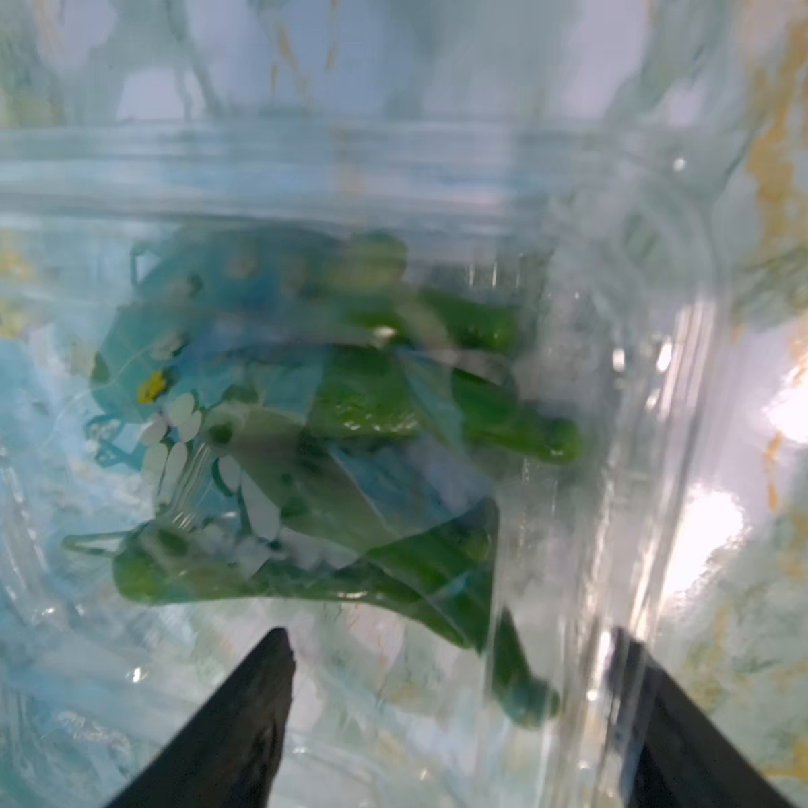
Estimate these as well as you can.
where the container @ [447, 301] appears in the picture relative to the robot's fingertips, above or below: Above
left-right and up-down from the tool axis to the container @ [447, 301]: Right: 0 centimeters, up: 6 centimeters
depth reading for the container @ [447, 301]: 11 centimeters
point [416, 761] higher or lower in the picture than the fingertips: Lower
